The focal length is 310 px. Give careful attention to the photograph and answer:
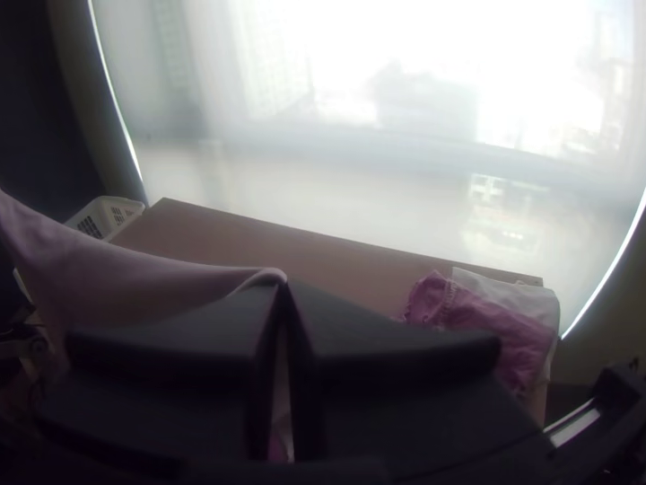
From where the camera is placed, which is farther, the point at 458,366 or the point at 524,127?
the point at 524,127

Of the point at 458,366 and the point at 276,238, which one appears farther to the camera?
the point at 276,238

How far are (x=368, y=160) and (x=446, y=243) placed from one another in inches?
13.47

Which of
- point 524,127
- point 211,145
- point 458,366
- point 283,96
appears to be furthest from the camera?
point 211,145

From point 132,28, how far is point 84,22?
1.386 ft

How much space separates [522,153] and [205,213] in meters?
0.926

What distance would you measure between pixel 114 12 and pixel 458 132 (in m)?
1.324

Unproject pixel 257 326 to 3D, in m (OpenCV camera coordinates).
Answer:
(-0.012, 0.016, 0.057)

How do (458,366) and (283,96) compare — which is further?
(283,96)

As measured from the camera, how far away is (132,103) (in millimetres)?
1023

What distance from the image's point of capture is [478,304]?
0.464m

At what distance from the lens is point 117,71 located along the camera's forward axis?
0.941m

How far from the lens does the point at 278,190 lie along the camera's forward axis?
1.002m

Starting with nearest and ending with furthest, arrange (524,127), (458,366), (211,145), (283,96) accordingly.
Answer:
(458,366) < (524,127) < (283,96) < (211,145)

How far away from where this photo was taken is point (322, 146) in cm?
84.2

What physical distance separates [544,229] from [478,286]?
404 millimetres

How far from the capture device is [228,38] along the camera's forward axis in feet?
2.342

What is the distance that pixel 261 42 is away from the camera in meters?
0.696

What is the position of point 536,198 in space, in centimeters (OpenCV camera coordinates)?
(57.5, -9.4, 67.5)

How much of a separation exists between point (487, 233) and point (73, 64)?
78.57 inches

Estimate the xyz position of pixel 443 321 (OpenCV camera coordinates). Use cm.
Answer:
(20.0, 13.3, 47.0)

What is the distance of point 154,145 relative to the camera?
111.8cm

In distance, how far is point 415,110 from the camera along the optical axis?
0.682m
